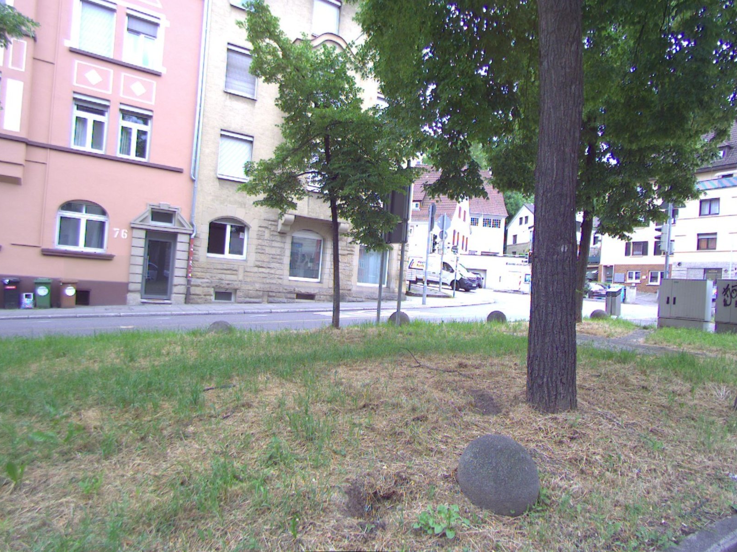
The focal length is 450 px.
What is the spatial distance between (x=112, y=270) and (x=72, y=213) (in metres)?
4.81

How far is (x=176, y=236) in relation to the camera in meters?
16.3

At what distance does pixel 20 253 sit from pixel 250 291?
752cm

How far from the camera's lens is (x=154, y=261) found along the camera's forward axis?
16.3 m

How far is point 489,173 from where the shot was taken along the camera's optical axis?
6.28 meters

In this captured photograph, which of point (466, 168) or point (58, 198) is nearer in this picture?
point (466, 168)

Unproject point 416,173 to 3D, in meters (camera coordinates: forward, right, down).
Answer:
(6.13, 0.63, -1.32)

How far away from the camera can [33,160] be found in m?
14.0

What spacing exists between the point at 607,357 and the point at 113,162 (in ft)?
51.6

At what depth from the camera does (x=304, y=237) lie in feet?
65.2

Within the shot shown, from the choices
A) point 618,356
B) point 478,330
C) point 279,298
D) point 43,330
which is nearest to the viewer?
point 43,330

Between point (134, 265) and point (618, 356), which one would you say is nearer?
point (618, 356)

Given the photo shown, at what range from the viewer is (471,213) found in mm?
64302

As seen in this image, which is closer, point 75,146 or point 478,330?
point 478,330

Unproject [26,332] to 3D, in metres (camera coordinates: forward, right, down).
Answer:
(5.34, -4.15, 0.66)

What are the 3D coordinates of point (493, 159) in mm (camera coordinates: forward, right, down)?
(6213, 1675, -1513)

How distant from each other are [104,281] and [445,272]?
21.6 meters

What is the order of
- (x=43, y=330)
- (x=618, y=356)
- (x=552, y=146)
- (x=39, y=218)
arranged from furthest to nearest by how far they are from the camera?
(x=39, y=218) > (x=618, y=356) > (x=43, y=330) > (x=552, y=146)

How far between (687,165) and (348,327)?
346 inches

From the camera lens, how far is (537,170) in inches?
165

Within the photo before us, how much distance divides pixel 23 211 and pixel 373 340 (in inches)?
546

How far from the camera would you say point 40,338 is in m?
5.09

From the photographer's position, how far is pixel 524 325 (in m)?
4.21
